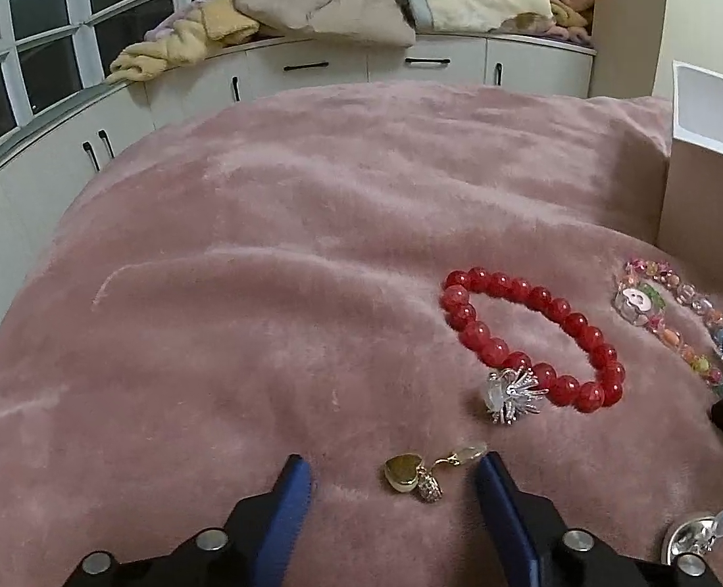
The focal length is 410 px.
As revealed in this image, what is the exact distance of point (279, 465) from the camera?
110 millimetres

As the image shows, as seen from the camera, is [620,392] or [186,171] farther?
[186,171]

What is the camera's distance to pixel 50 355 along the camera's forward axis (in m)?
0.151

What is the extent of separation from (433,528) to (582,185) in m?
0.221

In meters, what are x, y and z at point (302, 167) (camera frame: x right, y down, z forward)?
(-0.033, -0.071, 0.217)

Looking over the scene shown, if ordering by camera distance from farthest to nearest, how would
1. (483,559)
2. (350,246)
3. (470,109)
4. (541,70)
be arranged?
(541,70), (470,109), (350,246), (483,559)

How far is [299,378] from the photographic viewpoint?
13.0 centimetres

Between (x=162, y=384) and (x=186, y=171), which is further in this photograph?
(x=186, y=171)

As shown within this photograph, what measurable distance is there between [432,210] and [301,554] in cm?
15.4

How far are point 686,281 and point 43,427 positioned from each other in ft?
1.051

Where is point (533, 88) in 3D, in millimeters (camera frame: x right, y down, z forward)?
(527, -684, 1094)

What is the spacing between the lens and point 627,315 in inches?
5.96

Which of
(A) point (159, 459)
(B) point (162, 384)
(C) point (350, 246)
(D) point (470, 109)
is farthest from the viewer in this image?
(D) point (470, 109)

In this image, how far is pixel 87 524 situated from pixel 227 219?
15.0 cm

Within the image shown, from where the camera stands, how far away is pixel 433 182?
8.19 inches

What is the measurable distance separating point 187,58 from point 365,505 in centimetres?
126.3

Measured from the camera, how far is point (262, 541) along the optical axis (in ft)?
0.230

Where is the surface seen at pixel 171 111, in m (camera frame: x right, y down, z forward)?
(-0.614, -0.614, 1.117)

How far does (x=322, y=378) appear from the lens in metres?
0.130

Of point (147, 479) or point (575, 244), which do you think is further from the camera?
point (575, 244)

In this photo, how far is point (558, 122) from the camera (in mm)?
282

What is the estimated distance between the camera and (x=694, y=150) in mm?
148

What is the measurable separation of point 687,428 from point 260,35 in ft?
4.205
